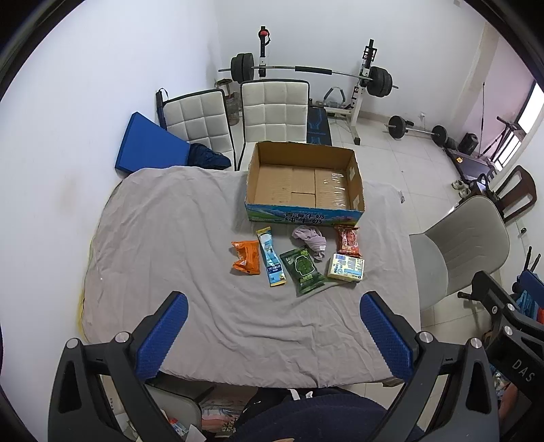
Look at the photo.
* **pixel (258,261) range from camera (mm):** 494
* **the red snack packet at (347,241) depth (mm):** 508
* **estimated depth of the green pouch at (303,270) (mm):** 487
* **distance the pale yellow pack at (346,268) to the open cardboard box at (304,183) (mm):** 282
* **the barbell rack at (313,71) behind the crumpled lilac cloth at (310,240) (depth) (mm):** 927
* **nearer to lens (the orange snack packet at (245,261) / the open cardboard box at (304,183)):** orange snack packet
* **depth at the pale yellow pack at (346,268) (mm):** 469
